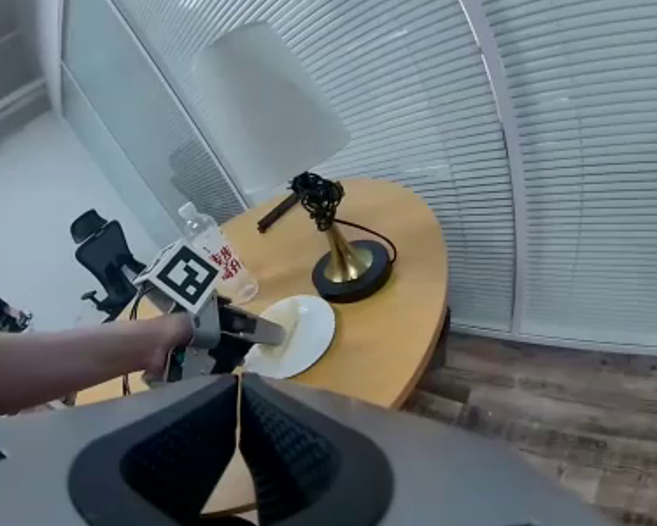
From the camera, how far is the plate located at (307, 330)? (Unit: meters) ~0.388 m.
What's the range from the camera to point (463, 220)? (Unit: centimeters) ~80.8 cm.
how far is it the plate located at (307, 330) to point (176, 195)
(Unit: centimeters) ~172.4 cm.
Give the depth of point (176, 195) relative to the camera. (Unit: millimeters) ~1632 mm.
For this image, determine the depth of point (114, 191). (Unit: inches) ~92.8 in.
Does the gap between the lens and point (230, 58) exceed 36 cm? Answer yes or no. No.
